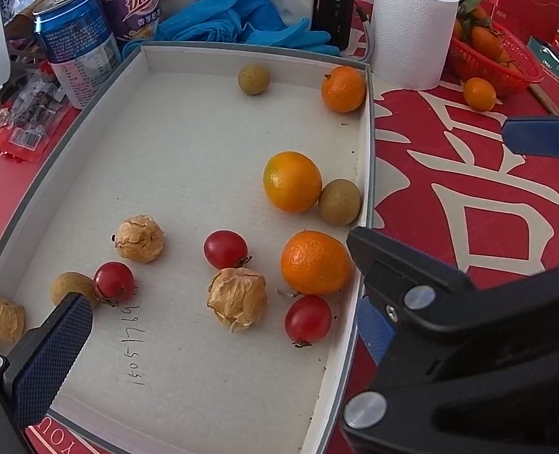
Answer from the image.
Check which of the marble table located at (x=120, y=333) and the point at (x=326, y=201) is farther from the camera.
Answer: I don't see any marble table in this image.
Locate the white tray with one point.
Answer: (x=180, y=436)
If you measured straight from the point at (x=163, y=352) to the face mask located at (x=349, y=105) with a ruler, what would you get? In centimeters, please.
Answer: I'd need a view that shows the face mask, and this one doesn't.
